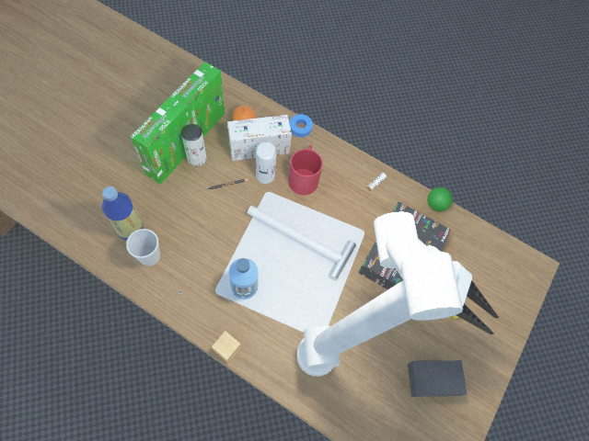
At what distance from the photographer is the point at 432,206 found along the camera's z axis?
1333 millimetres

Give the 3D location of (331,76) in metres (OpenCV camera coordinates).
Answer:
(0.208, -0.805, 2.753)

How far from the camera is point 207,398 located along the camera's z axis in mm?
1998

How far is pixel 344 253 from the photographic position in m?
1.265

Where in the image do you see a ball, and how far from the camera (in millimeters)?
(440,199), 1313 millimeters

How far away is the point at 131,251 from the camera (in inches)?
46.52

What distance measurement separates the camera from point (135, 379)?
2009 millimetres

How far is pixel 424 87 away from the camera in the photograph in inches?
108.91

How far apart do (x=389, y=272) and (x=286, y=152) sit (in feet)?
1.488

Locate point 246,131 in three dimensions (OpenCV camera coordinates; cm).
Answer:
(-12.9, -23.7, 131.3)

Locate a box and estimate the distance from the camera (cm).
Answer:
(436, 378), 113.2 cm

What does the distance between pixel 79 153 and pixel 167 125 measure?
12.95 inches

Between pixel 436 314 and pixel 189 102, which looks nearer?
pixel 436 314

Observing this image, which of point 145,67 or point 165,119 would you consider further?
point 145,67

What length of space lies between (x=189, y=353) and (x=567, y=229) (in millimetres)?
1908

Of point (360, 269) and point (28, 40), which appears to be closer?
point (360, 269)

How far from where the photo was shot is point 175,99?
48.81 inches

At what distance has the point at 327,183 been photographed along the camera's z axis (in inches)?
54.36

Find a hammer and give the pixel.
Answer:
(308, 242)

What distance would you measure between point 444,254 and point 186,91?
0.831 meters
